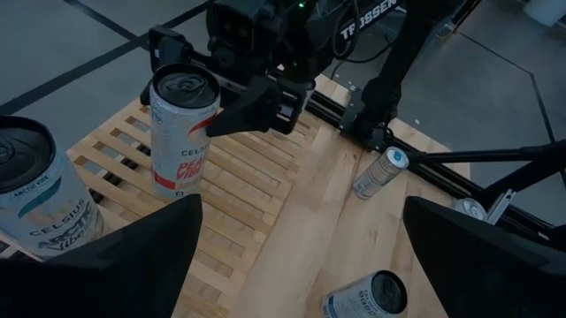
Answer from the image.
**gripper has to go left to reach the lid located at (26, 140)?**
yes

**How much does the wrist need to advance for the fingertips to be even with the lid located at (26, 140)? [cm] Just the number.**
7

